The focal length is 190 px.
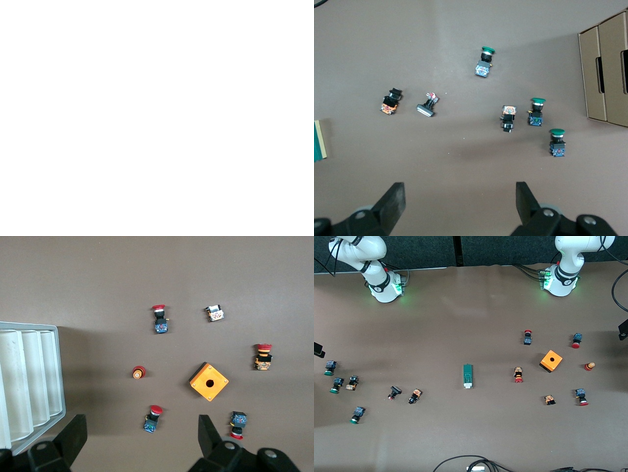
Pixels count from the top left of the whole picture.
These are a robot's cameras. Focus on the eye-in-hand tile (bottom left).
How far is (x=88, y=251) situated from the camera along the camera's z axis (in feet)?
1.772

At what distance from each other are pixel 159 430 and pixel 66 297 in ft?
1.635

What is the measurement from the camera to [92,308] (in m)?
0.561

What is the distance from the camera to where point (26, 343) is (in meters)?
0.466

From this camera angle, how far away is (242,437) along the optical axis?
57.5 cm

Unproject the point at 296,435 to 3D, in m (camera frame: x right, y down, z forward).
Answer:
(0.431, 0.249, 0.590)

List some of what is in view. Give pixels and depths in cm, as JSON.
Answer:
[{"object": "red-capped push-button", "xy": [152, 419], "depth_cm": 57.8}]

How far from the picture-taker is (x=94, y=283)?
55.2 centimetres

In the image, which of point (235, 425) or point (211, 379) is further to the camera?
point (235, 425)

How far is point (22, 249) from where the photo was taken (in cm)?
54.6

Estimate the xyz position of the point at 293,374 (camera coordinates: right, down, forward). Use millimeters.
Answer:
(406, 56, 566)

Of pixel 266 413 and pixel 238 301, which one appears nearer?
pixel 238 301

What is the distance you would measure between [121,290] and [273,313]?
445 mm

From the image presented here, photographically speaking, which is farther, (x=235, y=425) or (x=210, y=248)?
(x=235, y=425)

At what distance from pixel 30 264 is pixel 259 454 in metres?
0.699

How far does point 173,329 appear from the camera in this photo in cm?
56.1

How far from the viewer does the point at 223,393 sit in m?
0.581

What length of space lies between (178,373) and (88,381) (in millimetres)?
280
